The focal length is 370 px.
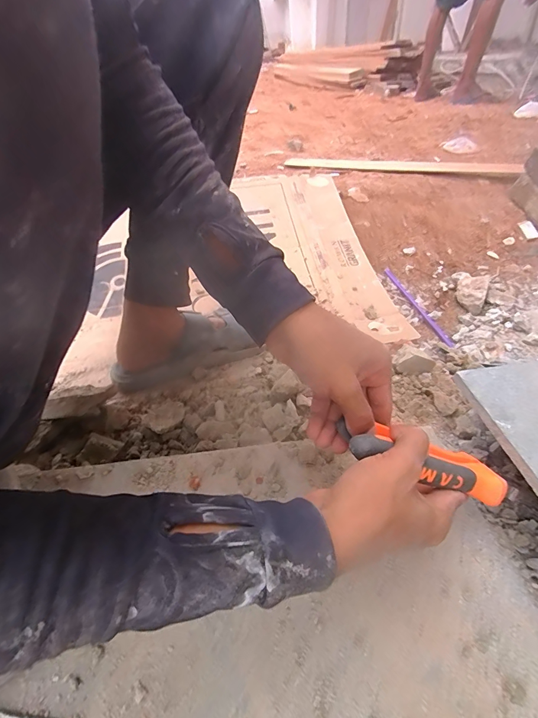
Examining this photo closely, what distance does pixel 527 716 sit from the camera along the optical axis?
0.229 m

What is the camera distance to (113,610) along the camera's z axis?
0.552ft

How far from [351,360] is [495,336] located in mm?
482

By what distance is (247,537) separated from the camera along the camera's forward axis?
19.4 centimetres

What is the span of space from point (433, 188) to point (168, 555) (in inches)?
43.65

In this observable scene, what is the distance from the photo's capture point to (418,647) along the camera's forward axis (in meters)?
0.257

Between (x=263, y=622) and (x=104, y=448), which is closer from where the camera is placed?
(x=263, y=622)

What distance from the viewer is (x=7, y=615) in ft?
0.506

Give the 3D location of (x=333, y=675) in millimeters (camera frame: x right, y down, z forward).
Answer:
(43, 213, 249)

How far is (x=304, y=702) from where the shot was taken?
0.786 feet

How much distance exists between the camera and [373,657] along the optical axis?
0.255 metres

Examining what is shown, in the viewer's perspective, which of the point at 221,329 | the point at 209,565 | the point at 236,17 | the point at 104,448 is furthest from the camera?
the point at 221,329

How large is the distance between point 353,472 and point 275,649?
0.481 ft

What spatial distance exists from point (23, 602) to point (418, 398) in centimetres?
40.6

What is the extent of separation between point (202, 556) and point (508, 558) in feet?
0.855

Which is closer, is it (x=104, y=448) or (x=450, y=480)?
(x=450, y=480)

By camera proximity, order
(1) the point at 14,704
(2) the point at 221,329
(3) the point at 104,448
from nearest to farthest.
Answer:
(1) the point at 14,704, (3) the point at 104,448, (2) the point at 221,329

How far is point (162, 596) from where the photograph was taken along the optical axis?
0.575 ft

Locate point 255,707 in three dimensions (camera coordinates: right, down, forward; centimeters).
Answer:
(-0.9, 22.5, 23.9)

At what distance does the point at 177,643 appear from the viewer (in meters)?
0.266

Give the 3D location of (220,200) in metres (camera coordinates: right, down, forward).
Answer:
(-0.035, -0.114, 0.265)

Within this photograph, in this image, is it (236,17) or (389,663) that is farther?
(236,17)

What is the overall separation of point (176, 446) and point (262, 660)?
24.7 centimetres
